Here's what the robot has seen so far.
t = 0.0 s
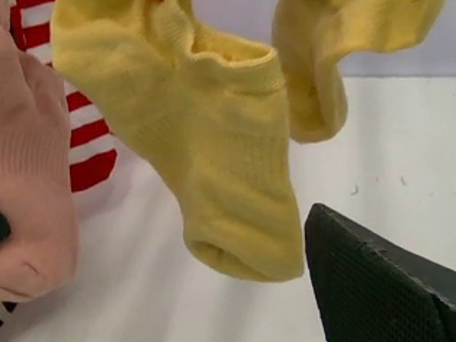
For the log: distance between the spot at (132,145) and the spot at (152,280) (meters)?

In the real scene, the spot at (132,145) and the spot at (152,280) are separated by 0.25m, point to point.

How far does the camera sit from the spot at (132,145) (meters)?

The distance from the camera to the spot at (132,145) is 0.22m.

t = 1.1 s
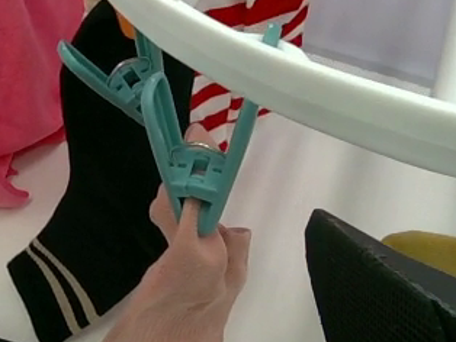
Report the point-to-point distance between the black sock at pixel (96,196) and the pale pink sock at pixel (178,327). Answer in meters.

distance from the black sock at pixel (96,196) to the pale pink sock at pixel (178,327) is roughly 0.13m

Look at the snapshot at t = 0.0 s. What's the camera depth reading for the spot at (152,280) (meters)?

The spot at (152,280) has a depth from the camera of 0.45m.

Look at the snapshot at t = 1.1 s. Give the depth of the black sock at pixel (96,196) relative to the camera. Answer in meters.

The black sock at pixel (96,196) lies at roughly 0.33m from the camera.

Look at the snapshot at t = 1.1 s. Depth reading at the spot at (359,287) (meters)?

Measured from the camera, the spot at (359,287) is 0.12m away.

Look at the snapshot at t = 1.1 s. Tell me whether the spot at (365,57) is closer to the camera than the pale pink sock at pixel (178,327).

Nope.

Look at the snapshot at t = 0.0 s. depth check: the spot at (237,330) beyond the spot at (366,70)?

Nope.

